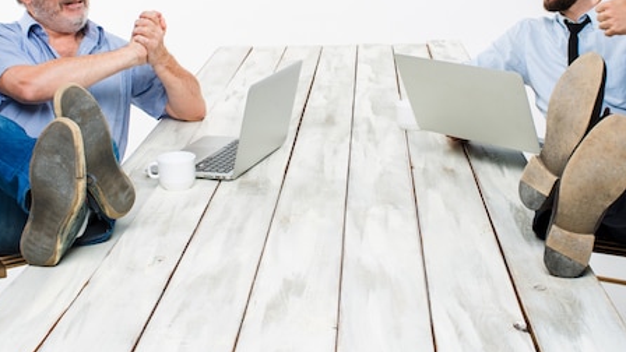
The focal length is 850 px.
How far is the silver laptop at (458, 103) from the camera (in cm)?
199.6
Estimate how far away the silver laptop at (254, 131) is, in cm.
198.7
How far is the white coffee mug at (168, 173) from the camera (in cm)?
185.3
